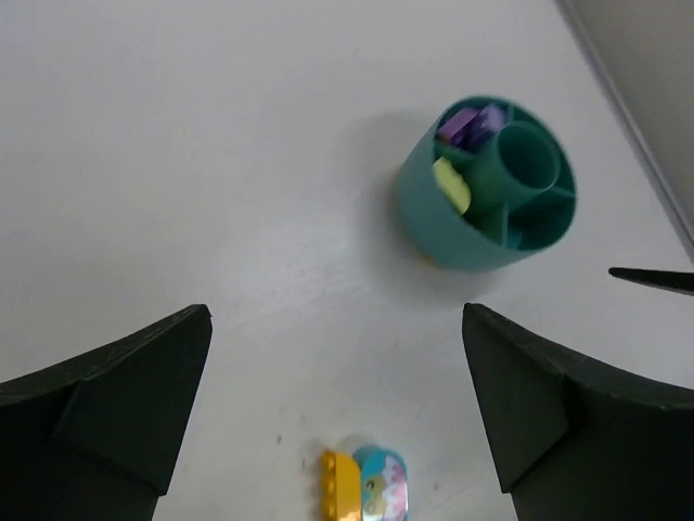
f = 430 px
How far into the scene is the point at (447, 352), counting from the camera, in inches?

Depth: 16.0 in.

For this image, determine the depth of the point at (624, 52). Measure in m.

0.631 m or so.

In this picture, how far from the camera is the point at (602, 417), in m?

I'd say 0.068 m.

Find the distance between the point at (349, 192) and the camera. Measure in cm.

Depth: 42.1 cm.

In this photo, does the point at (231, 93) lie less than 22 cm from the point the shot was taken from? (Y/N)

N

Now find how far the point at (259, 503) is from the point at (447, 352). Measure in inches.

8.2 in

